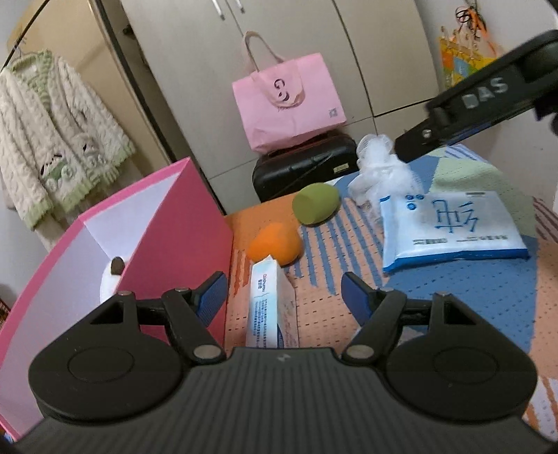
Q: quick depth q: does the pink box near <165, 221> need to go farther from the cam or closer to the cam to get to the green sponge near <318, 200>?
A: farther
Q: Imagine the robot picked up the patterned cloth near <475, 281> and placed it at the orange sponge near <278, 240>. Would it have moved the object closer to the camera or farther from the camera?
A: farther
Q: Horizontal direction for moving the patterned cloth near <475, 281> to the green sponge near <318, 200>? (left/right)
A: left
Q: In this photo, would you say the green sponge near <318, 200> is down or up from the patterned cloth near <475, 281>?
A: up
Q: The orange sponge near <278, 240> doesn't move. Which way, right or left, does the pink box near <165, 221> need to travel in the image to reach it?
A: right
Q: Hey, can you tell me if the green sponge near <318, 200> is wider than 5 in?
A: no
